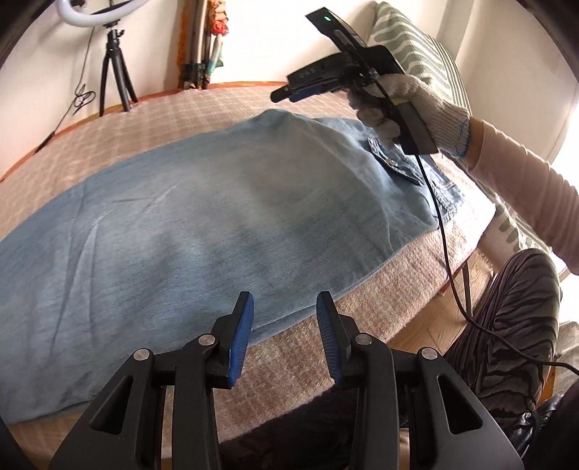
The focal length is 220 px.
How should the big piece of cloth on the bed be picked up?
Pinch it gently by an edge or corner.

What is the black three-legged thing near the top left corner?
It looks like a tripod stand.

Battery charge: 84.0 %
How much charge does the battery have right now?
84.0 %

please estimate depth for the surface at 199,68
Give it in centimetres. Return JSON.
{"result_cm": 35.4}

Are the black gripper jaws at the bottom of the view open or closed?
The jaws are open, with a clear gap between them.

